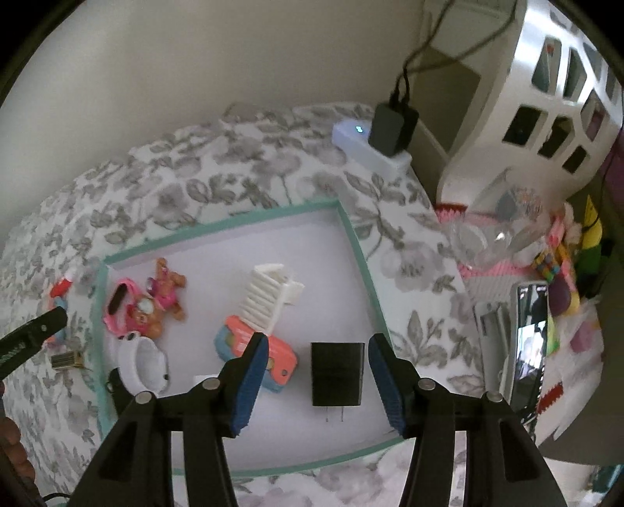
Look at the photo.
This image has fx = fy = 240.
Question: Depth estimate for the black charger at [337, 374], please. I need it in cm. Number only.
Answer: 17.0

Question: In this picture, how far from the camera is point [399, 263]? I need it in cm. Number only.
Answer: 24.4

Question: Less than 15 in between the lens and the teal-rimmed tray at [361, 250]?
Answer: yes

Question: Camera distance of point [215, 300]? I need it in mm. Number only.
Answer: 221

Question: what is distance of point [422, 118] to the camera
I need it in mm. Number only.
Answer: 356

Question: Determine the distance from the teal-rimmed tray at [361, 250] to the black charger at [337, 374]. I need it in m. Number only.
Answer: 0.110

